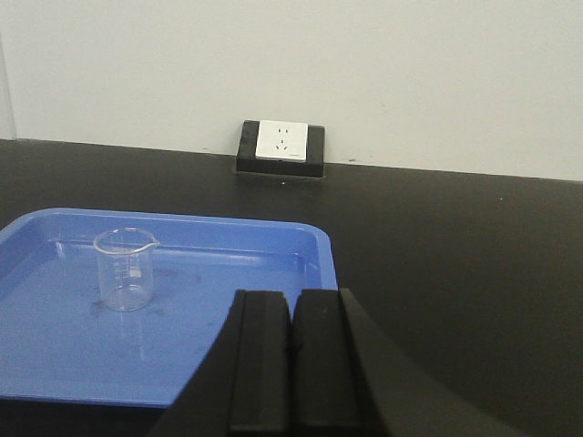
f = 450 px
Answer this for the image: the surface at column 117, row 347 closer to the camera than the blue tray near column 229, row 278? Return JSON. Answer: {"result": true}
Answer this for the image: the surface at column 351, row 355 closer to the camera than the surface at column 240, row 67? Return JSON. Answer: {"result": true}
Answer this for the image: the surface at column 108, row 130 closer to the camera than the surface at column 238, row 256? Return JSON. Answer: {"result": false}
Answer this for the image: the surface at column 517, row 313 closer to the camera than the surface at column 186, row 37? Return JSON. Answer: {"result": true}
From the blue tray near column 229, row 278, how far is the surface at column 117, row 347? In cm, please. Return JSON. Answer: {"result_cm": 12.4}
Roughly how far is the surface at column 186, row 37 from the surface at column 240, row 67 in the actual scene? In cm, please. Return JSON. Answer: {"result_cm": 10.1}
